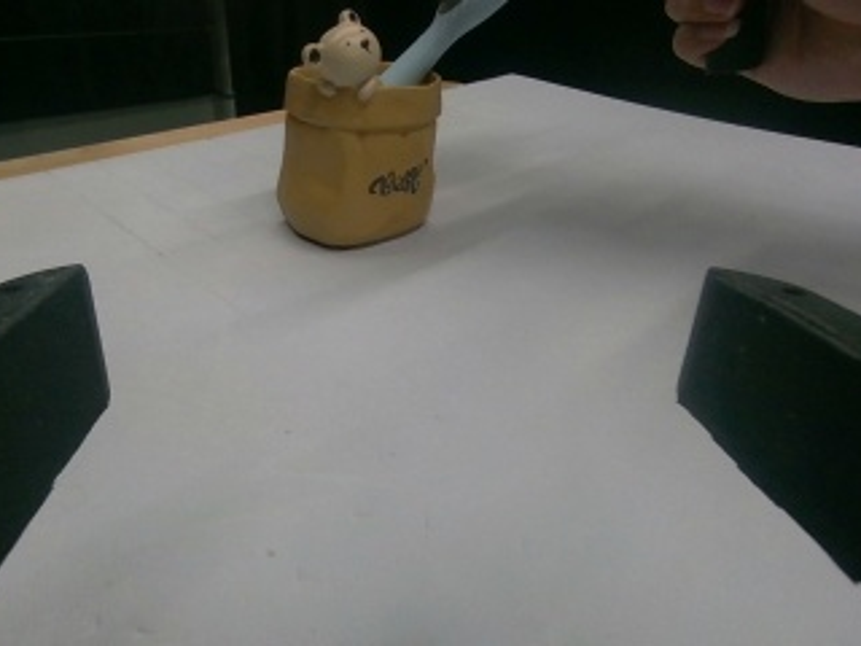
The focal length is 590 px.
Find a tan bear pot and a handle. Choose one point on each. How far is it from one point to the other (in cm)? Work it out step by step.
Tan bear pot: at (356, 168), depth ≈ 27.4 cm
Handle: at (741, 52), depth ≈ 28.1 cm
Difference in the image plane ≈ 19.6 cm
Depth difference = 28.1 − 27.4 = 0.7 cm
Straight-line distance = √(difference in the image plane² + depth difference²) = √(19.6² + 0.7²) = 19.6 cm
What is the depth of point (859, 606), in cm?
14.6
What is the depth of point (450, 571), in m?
0.15
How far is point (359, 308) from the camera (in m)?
0.25
